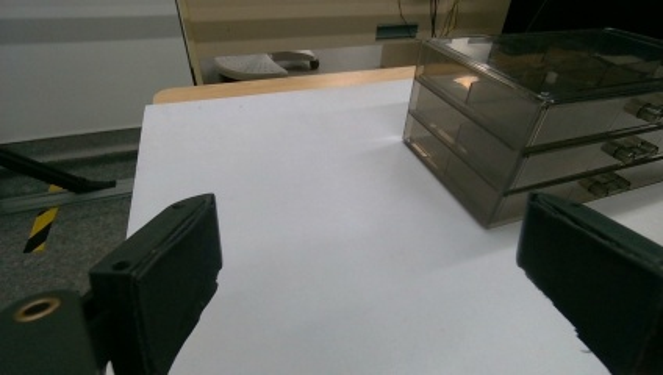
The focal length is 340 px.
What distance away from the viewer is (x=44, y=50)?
1.105 metres

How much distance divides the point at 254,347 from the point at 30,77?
1440 mm

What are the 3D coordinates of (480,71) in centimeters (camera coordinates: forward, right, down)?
(23.2, 10.2, -8.0)

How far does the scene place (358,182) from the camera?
0.967ft

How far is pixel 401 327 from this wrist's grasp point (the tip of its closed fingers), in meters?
0.113

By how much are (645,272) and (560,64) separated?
34.9cm

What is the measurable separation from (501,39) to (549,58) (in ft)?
0.205

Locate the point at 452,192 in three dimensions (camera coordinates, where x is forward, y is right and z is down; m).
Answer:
(0.285, 0.101, 0.004)

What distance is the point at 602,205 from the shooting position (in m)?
0.285

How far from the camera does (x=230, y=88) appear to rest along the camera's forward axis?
1.555 feet

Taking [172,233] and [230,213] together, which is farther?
[230,213]

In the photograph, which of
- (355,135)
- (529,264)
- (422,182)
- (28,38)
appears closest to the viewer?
(529,264)

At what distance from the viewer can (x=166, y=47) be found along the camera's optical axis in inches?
48.05

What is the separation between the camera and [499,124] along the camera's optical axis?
224 mm

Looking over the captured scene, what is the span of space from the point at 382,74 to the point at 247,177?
0.340 m

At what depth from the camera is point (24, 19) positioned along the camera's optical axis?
1.045 m

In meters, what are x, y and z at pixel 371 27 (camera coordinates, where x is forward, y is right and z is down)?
(1.463, 0.171, -0.695)

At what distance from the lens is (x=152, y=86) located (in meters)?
1.284

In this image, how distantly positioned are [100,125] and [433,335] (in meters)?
1.503

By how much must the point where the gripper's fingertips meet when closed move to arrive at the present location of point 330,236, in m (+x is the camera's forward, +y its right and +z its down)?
(0.131, -0.010, 0.028)

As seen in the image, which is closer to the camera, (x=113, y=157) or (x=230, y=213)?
(x=230, y=213)

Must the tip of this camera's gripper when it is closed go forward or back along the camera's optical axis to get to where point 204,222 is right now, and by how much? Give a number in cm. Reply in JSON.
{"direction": "back", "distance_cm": 3.0}

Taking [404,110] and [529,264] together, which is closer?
[529,264]

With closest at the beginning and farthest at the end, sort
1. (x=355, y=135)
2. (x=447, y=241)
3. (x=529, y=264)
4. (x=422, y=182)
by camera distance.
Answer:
(x=529, y=264), (x=447, y=241), (x=422, y=182), (x=355, y=135)

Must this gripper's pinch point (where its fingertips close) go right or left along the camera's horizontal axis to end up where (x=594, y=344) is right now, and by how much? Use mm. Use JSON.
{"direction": "right", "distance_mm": 46}

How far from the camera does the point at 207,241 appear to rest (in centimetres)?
8.4

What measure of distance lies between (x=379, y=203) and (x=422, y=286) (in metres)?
0.080
